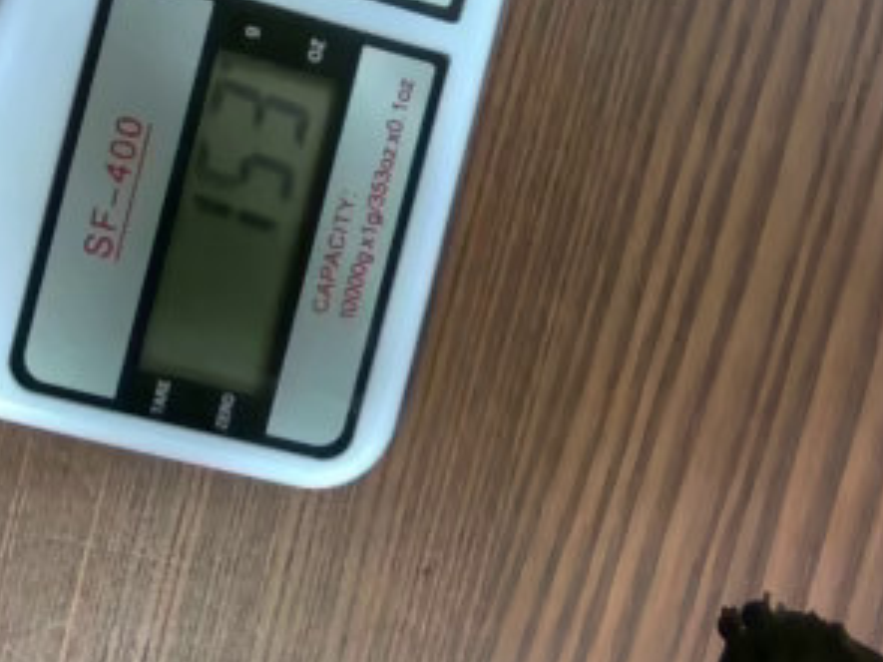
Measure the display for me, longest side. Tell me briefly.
5.1 centimetres or so.
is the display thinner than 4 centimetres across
Yes
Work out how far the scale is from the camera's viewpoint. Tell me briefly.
Roughly 15.1 centimetres.
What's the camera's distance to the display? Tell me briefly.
Around 15.4 centimetres.
